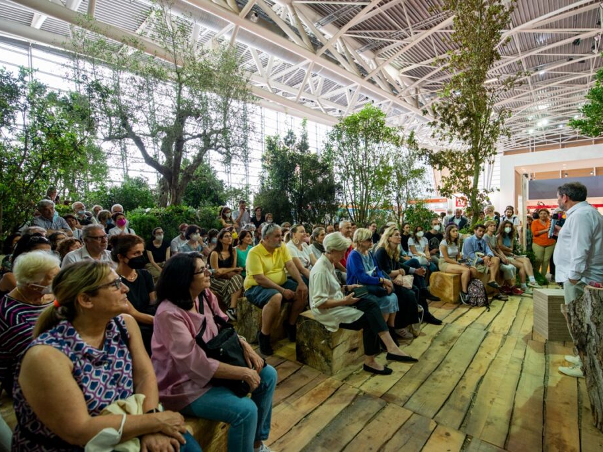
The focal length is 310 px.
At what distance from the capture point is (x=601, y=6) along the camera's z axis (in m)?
9.00

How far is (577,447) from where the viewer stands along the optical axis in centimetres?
168

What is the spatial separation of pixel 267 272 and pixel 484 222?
4503 millimetres

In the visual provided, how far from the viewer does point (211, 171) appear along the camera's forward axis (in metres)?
10.3

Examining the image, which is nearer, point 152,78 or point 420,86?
point 152,78

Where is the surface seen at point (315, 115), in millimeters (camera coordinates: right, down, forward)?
(751, -5828, 16453)

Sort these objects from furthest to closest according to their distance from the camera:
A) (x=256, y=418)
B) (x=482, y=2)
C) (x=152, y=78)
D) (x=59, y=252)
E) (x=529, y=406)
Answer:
(x=152, y=78), (x=482, y=2), (x=59, y=252), (x=529, y=406), (x=256, y=418)

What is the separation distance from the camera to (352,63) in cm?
1255

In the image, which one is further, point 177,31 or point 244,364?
point 177,31

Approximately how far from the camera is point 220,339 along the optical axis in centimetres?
160

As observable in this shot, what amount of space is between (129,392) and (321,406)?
1348 millimetres

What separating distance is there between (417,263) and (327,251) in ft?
8.15

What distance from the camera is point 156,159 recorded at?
28.9ft

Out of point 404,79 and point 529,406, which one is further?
point 404,79

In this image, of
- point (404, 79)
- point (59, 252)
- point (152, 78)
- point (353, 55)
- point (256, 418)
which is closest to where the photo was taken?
point (256, 418)

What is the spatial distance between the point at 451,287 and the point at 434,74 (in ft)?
50.3

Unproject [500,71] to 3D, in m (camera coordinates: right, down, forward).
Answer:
(9.55, -7.43, 14.58)

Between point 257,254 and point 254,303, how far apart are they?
48cm

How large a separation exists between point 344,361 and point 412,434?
92 cm

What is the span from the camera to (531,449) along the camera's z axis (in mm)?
1694

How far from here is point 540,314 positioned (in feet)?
10.7

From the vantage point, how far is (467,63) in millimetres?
5815

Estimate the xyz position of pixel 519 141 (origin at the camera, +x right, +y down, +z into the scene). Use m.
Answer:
(20.20, -7.85, 28.05)
